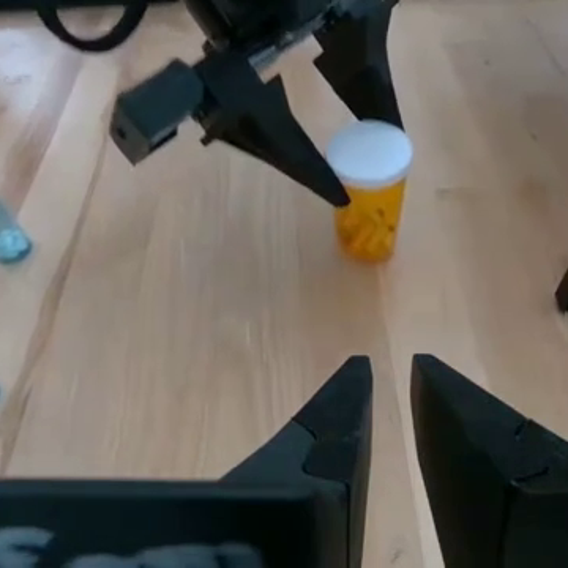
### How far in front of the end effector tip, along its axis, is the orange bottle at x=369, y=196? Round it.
The approach depth from the fingertips to the orange bottle at x=369, y=196 is about 7in.

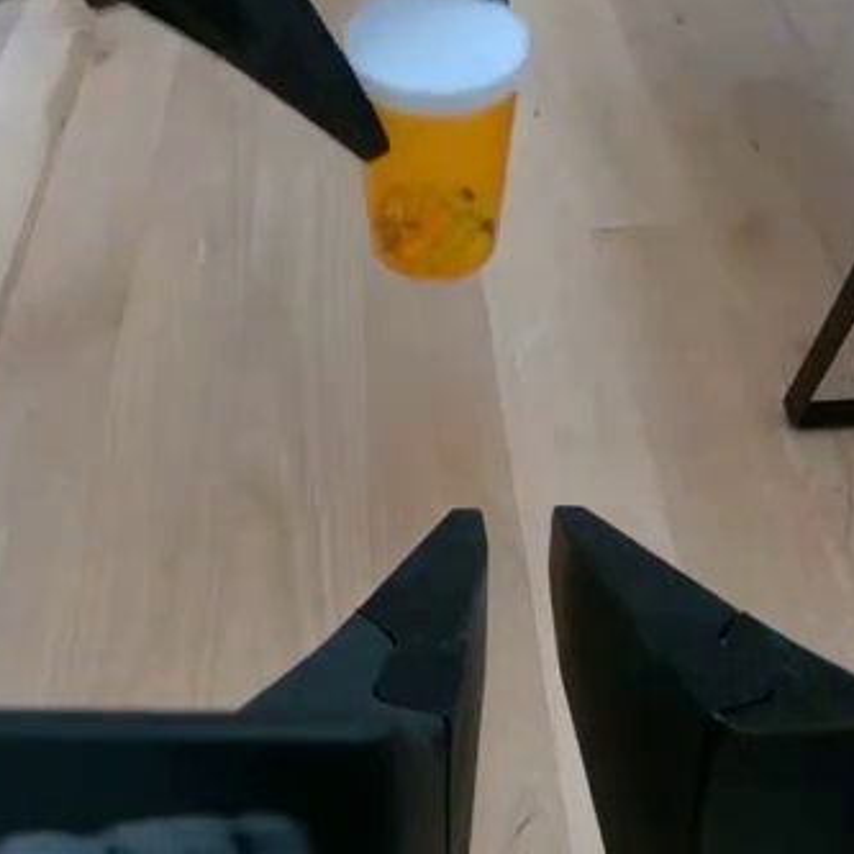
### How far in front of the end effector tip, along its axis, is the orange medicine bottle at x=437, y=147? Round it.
The approach depth from the fingertips to the orange medicine bottle at x=437, y=147 is about 5in.

